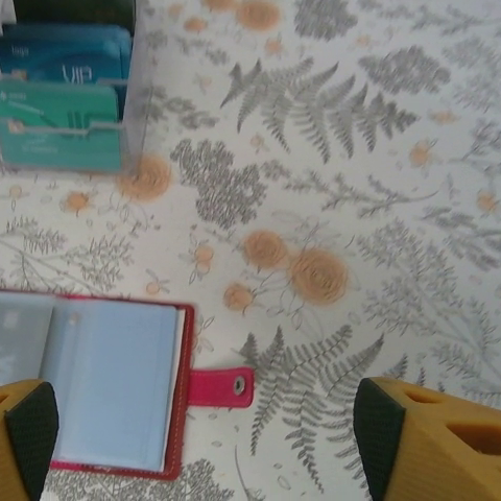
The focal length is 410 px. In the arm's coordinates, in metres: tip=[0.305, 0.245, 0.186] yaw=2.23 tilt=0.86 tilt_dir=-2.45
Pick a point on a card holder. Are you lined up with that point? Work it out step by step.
Card holder: pixel (68, 381)
Where the gripper would land if it went straight down: (216, 413)
Gap right in the picture ~ -0.091 m
Gap up in the picture ~ 0.018 m
Picture right, in the arm's axes = (cos(yaw), sin(yaw)) = (cos(2.23), sin(2.23)) = (-0.612, 0.790)
Picture up, in the arm's axes = (-sin(yaw), cos(yaw)) = (-0.790, -0.612)
Move = gap right * picture right + gap up * picture up = -0.091 * (-0.612, 0.790) + 0.018 * (-0.790, -0.612) = (0.041, -0.083) m
Goal = tip + move = (0.305, 0.245) + (0.041, -0.083) = (0.346, 0.162) m
Distance to move = sqrt(0.041**2 + (-0.083)**2) = 0.093 m
Lined up (within 0.02 m)? 0.093 >= 0.02, so no
